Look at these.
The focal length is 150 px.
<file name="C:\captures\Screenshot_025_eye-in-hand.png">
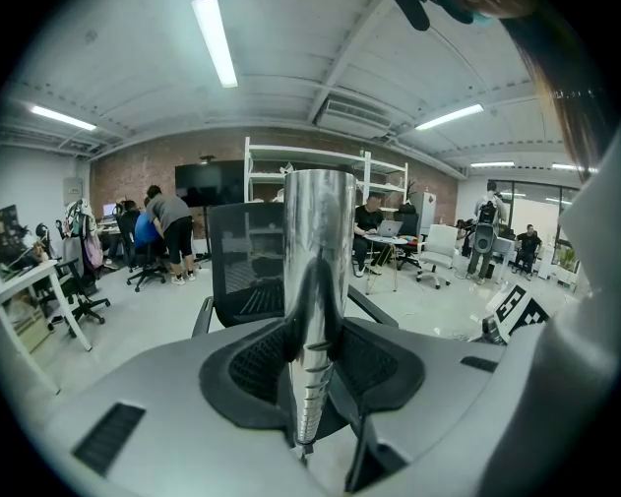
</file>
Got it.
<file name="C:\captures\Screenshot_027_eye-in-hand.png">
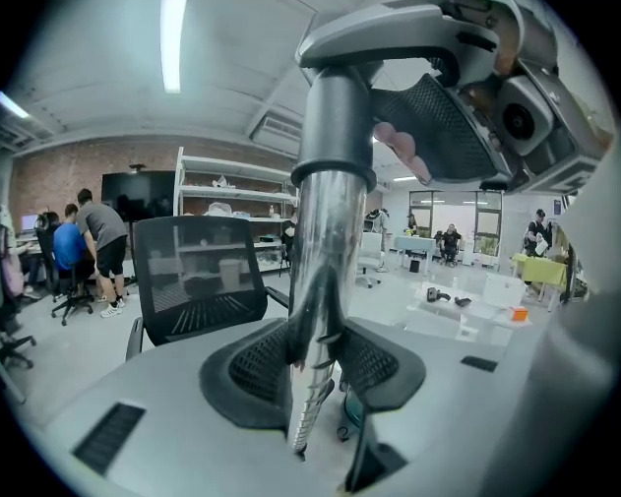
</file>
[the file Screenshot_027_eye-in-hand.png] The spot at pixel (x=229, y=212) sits 7.2 ft from the camera.
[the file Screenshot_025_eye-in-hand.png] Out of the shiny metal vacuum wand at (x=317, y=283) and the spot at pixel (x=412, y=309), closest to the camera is the shiny metal vacuum wand at (x=317, y=283).
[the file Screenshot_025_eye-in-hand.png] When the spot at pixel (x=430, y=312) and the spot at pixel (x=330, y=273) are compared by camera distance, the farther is the spot at pixel (x=430, y=312).
